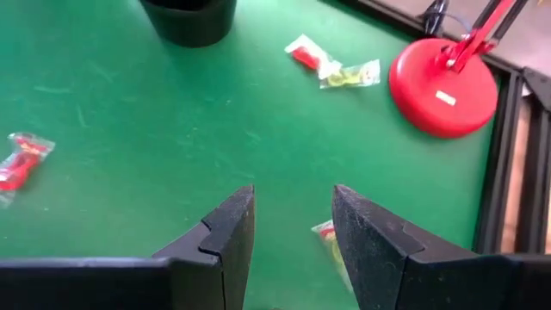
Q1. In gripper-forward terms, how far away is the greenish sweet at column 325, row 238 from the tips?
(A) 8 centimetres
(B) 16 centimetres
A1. B

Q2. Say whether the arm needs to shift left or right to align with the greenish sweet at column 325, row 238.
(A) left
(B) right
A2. B

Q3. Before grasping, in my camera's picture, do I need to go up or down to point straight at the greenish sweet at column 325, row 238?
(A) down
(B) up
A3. A

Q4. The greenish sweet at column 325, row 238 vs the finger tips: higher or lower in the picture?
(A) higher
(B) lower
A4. B

